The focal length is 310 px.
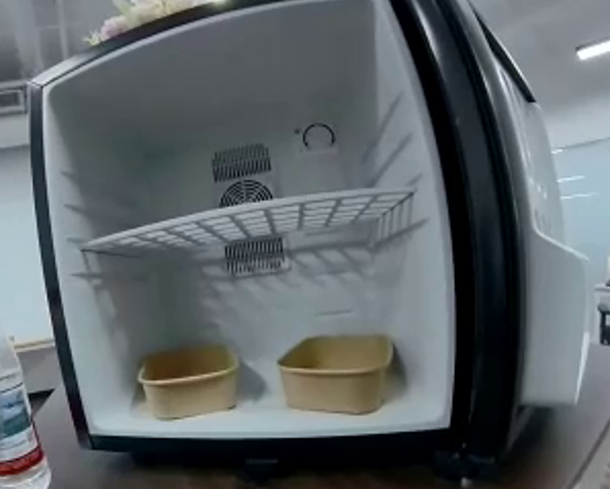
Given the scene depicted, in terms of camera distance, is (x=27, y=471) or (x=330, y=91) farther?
(x=330, y=91)

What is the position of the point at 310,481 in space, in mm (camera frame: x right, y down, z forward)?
(19, 218, 241)

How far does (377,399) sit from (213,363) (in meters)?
0.242

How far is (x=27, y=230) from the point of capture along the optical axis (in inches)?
100.34

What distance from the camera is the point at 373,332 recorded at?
47.4 centimetres

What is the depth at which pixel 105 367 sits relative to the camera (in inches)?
11.50

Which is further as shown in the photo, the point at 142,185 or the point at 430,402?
the point at 142,185

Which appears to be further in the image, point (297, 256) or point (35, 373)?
point (35, 373)

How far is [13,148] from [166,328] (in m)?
3.936

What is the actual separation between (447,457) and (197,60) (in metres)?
0.485

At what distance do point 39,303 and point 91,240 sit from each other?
3290mm

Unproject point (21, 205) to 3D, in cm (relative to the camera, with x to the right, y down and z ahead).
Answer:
(-295.4, -67.0, 257.2)

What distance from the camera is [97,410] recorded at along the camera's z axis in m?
0.256

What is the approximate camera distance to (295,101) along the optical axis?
463mm

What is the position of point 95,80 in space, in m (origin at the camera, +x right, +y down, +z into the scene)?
(-0.221, -0.210, 0.310)

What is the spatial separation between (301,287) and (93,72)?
0.396m

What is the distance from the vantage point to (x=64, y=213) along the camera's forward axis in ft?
0.938

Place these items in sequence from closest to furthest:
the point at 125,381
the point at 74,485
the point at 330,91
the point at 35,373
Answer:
1. the point at 74,485
2. the point at 125,381
3. the point at 330,91
4. the point at 35,373

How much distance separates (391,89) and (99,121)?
0.345 meters

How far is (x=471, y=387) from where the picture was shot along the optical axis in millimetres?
253

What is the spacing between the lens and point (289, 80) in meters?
0.416

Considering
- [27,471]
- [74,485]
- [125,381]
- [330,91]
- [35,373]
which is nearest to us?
[27,471]

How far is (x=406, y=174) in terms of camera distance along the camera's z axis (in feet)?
1.102
